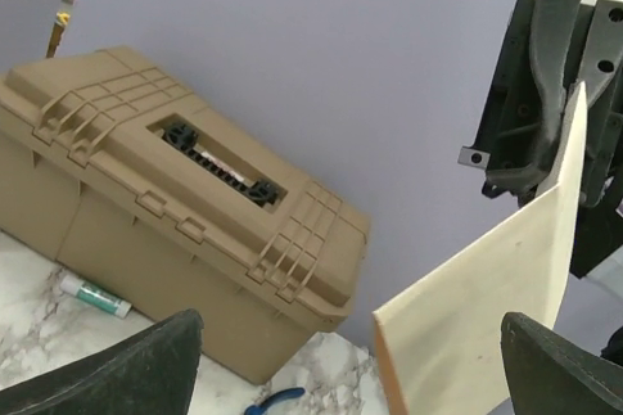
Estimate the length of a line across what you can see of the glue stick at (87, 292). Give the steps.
Physical size ≈ 8.5 cm
Edge pixels: (62, 279), (127, 312)
Size in pixels = √((127 - 62)² + (312 - 279)²) = 73 px
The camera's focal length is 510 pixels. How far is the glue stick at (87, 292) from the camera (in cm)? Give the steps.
Distance = focal length · physical size / size in pixels = 510 · 8.5 / 73 = 59.4 cm
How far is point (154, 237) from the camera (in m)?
0.572
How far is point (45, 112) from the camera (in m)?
0.501
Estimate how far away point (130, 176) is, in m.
0.531
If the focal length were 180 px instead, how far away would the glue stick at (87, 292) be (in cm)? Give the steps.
Distance = focal length · physical size / size in pixels = 180 · 8.5 / 73 = 21.0 cm
